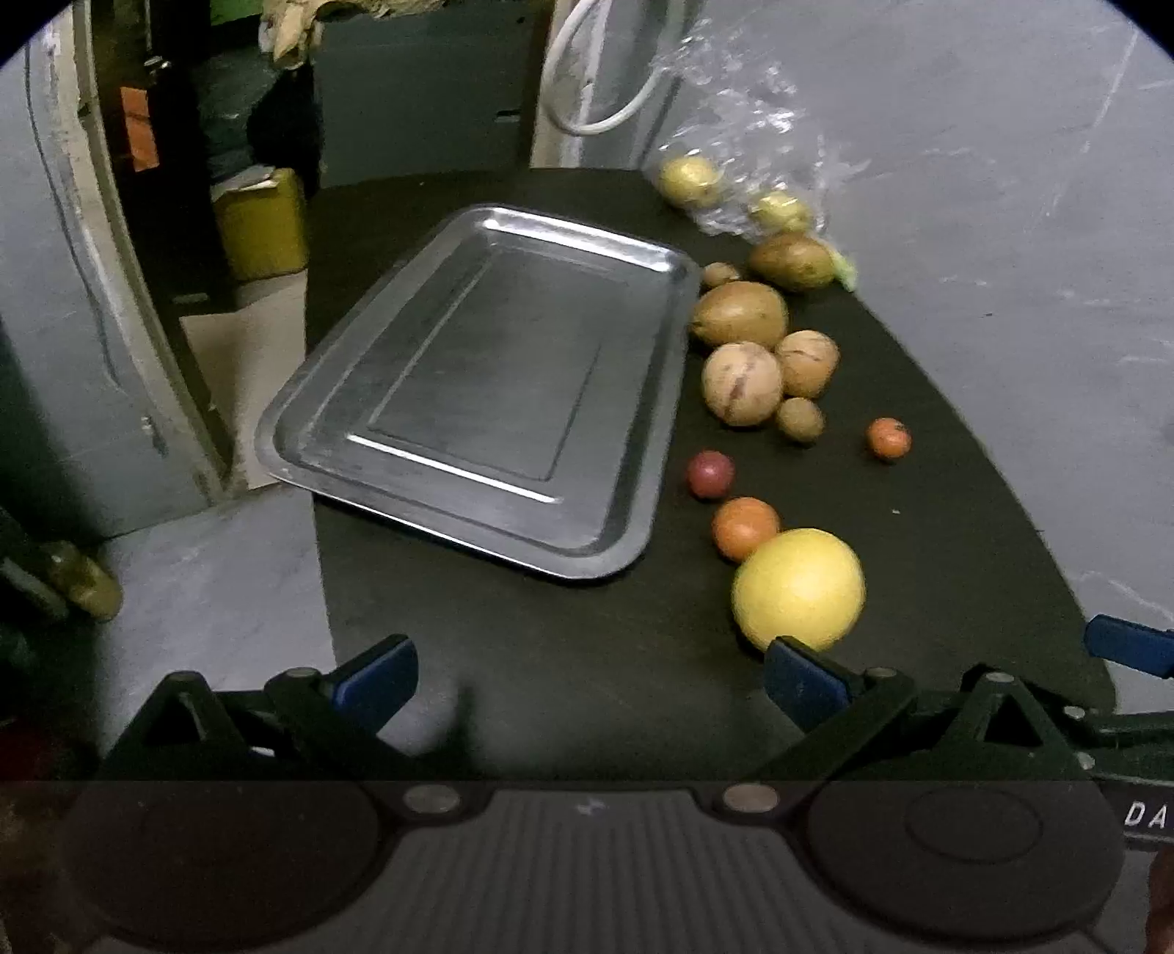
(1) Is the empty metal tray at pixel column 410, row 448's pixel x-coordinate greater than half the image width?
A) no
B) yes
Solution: A)
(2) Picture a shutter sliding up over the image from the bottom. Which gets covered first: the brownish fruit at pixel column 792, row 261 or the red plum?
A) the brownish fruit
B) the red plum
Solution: B)
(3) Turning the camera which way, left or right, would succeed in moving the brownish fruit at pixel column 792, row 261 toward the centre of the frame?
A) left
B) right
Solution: B)
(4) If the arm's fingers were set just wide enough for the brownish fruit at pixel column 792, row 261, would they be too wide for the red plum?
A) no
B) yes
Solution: B)
